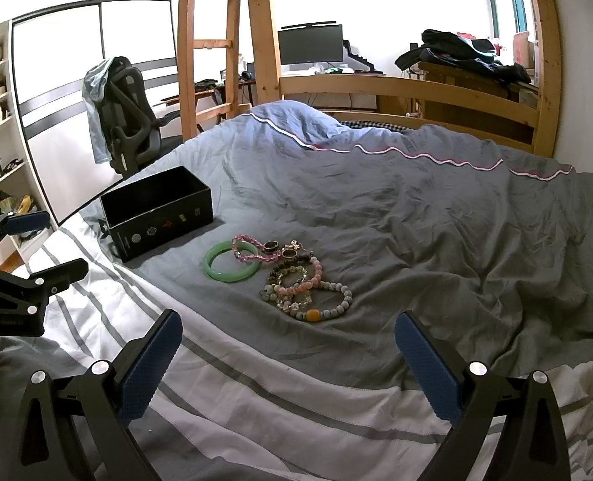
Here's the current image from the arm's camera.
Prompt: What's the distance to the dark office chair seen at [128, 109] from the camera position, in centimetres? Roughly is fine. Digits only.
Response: 113

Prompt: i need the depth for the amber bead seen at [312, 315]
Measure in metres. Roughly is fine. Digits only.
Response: 0.25

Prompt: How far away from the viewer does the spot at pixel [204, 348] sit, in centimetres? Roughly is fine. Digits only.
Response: 23

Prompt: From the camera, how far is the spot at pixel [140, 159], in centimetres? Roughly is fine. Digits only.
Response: 131

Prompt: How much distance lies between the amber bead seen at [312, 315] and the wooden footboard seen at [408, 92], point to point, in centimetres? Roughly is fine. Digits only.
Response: 83

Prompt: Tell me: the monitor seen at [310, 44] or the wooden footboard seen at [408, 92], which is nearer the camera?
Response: wooden footboard

